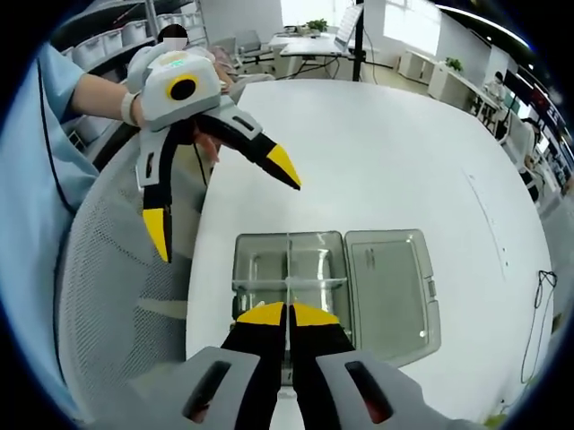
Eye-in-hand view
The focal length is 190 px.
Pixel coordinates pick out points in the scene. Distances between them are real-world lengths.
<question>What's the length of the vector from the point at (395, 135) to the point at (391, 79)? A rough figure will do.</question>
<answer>Roughly 383cm</answer>
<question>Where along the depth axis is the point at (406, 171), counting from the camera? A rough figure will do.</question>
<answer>Roughly 30cm</answer>
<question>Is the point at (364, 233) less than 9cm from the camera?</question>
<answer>No</answer>
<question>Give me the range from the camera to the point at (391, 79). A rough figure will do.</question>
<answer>Roughly 255cm</answer>
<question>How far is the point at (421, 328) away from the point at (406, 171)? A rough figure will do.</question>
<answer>Roughly 27cm</answer>
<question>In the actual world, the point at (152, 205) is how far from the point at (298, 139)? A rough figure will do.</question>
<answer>Roughly 30cm</answer>
